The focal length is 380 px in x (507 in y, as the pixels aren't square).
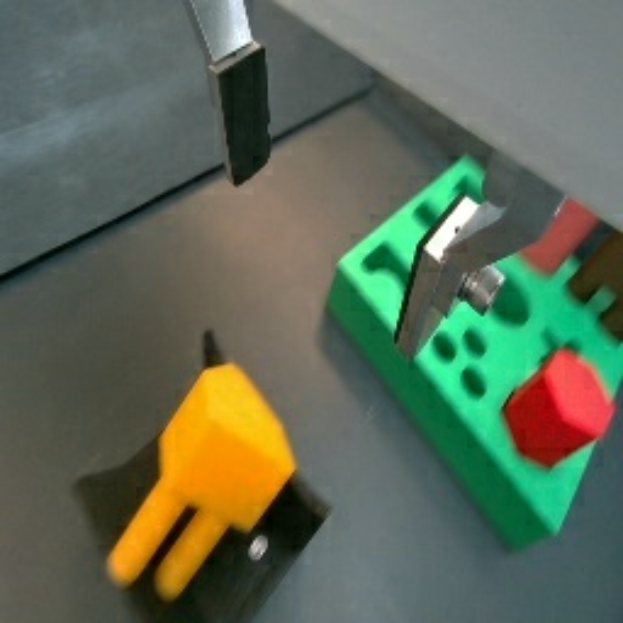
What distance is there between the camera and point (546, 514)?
276 millimetres

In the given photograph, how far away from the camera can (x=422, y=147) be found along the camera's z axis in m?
0.542

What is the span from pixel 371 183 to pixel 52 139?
0.342 m

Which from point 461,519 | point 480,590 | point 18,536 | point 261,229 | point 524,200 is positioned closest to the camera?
point 524,200

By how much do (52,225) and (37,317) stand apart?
0.066 metres

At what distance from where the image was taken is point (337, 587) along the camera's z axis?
273mm

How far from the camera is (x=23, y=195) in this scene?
12.78 inches

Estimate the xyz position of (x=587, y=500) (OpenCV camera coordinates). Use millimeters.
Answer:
(259, 130, 344)

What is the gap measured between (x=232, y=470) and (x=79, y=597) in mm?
135

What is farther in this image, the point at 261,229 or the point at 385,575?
the point at 261,229

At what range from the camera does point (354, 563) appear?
28.2 centimetres

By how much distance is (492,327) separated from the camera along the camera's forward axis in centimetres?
34.6

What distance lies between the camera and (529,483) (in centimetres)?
28.4

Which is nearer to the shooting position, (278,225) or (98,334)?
(98,334)

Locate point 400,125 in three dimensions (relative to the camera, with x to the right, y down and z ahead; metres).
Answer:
(0.141, -0.205, 0.555)

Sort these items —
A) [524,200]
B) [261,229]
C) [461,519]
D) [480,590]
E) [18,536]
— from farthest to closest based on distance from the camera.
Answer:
1. [261,229]
2. [461,519]
3. [480,590]
4. [18,536]
5. [524,200]

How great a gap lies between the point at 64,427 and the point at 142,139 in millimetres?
218

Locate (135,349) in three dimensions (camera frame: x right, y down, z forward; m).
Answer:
(-0.144, 0.024, 0.323)

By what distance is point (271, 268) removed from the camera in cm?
39.0

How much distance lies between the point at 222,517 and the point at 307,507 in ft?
0.169

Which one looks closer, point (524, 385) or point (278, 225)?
point (524, 385)

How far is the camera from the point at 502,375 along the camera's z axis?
1.064 feet

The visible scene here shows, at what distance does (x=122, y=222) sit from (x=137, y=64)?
0.119 m
